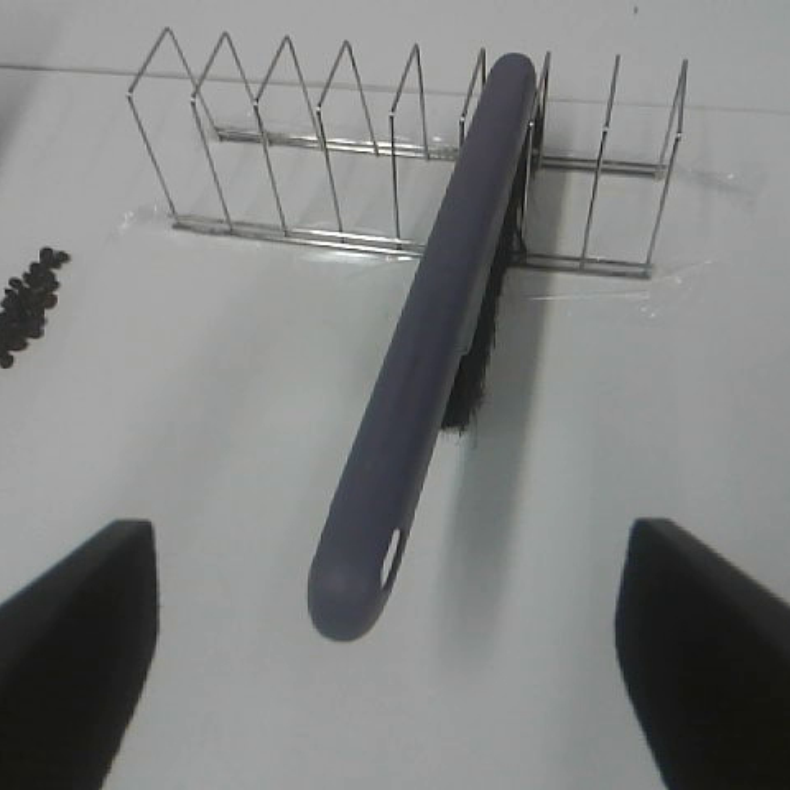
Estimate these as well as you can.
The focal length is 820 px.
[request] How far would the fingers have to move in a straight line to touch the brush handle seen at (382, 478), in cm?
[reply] 17.2cm, roughly.
